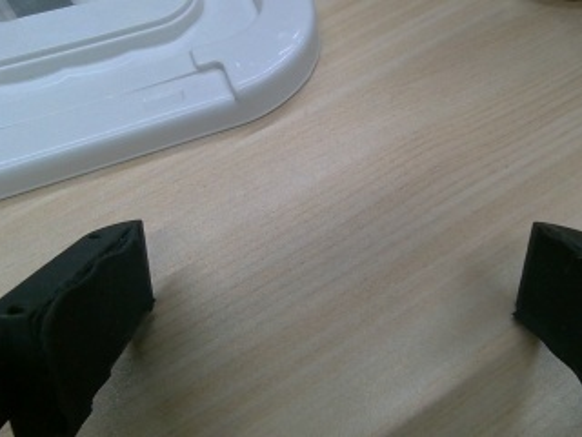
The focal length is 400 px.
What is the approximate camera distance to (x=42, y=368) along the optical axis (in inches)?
2.23

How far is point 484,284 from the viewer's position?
98 mm

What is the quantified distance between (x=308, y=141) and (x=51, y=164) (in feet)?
0.238

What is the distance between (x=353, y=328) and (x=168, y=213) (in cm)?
5.8

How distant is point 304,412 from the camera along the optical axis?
3.41 inches

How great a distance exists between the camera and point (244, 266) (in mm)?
102

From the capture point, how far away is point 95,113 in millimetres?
113

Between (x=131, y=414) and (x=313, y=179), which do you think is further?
(x=313, y=179)

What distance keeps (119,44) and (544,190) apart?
0.445 ft

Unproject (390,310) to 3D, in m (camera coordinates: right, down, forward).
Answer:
(0.024, 0.022, 0.096)

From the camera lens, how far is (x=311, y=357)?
92mm

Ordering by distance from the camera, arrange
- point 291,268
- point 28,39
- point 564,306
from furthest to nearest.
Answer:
point 28,39
point 291,268
point 564,306

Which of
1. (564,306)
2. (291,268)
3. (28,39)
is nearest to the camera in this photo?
(564,306)

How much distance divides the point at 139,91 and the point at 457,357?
112mm

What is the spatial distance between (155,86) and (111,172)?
0.093 ft

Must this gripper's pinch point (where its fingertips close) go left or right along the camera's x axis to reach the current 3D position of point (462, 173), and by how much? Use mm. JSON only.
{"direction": "right", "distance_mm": 38}

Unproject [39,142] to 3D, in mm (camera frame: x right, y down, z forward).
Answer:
(-70, -21, 109)

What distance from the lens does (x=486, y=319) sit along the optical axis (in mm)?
95

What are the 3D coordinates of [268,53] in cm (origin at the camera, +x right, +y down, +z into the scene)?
(-0.7, -5.0, 11.9)

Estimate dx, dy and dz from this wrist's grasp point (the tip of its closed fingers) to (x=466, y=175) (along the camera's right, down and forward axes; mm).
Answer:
(39, -19, 1)

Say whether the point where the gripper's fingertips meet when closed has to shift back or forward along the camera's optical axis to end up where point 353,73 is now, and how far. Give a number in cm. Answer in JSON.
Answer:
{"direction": "forward", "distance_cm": 1.9}

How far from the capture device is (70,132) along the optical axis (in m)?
0.110

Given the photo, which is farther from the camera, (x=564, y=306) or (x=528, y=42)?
(x=528, y=42)

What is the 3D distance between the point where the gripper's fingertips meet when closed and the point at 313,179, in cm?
1.9

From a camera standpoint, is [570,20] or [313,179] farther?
[570,20]

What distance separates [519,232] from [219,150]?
0.087 meters

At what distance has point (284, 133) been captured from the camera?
12.0 cm
